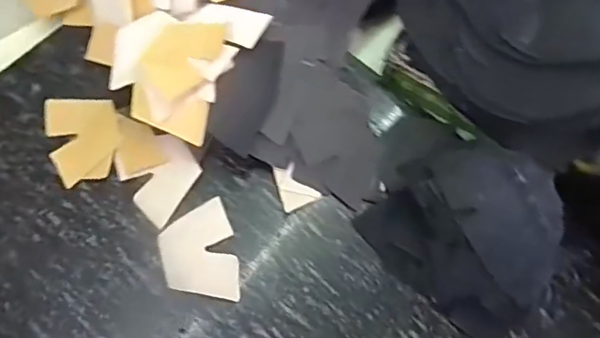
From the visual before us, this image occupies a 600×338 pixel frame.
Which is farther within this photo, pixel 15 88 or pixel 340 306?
pixel 15 88

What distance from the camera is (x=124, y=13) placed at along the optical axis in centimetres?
43.7

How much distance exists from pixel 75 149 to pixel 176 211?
0.332 ft

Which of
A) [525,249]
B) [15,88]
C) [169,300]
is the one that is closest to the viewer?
[525,249]

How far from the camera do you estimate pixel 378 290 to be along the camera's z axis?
39.2 centimetres

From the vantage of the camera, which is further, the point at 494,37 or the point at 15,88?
the point at 15,88

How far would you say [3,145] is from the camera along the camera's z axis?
0.42m

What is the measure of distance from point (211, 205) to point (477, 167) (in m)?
0.20

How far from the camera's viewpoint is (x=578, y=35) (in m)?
0.36

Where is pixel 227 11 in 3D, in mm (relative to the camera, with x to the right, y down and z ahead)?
(-60, -130, 425)

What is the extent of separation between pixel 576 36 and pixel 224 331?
330mm

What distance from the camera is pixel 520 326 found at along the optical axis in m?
0.39

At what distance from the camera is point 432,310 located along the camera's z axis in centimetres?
39.0

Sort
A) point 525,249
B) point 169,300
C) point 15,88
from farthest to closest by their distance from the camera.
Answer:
point 15,88, point 169,300, point 525,249

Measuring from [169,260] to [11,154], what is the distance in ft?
0.53

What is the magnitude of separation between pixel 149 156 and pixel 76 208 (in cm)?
7.0

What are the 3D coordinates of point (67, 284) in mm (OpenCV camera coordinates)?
(-176, 87, 382)

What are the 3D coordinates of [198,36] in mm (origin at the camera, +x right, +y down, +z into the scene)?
(-81, -105, 406)

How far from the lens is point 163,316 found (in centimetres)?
37.5

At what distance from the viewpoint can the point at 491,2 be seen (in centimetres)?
39.6

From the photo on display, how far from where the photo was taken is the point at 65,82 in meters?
0.45

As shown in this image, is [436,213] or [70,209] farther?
[70,209]

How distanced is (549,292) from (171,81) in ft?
1.10
